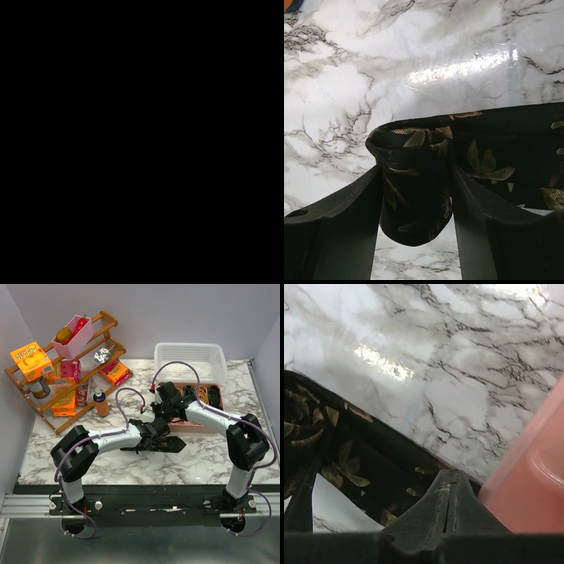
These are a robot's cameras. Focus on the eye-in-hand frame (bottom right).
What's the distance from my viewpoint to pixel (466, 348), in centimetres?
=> ~19.2 centimetres
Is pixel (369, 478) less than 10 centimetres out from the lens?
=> no
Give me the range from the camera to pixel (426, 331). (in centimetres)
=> ~19.9 centimetres
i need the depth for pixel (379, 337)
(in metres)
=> ~0.213 metres
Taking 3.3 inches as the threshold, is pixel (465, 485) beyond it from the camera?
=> yes
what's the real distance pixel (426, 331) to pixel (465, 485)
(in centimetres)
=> ~11.3 centimetres
